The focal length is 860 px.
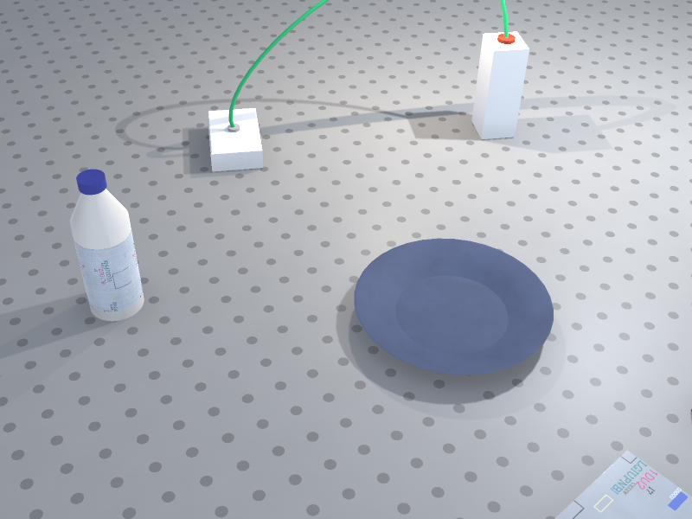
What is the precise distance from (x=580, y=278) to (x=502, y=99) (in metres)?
0.338

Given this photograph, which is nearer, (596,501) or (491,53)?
(596,501)

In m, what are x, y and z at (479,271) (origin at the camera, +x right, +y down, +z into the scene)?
(0.169, 0.015, 1.084)

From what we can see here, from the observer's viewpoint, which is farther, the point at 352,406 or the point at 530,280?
the point at 530,280

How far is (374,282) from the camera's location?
1.052m

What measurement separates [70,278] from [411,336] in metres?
0.432

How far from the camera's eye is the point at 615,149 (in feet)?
4.340

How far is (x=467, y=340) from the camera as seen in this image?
0.997 m

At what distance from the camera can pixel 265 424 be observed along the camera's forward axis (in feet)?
2.963

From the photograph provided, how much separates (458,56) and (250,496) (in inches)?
38.45

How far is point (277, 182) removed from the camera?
123.8 centimetres

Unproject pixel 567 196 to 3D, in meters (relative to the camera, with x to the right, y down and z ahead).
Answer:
(0.317, -0.090, 1.225)

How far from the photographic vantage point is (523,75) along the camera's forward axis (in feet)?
4.170

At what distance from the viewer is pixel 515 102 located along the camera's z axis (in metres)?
1.299

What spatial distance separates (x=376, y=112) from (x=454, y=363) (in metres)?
0.569

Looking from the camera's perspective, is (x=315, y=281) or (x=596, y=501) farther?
(x=315, y=281)

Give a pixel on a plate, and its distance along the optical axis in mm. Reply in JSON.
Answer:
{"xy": [453, 306], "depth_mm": 1040}

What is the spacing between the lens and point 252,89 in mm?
1443

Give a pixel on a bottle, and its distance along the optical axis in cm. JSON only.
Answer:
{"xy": [105, 250], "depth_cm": 94.7}
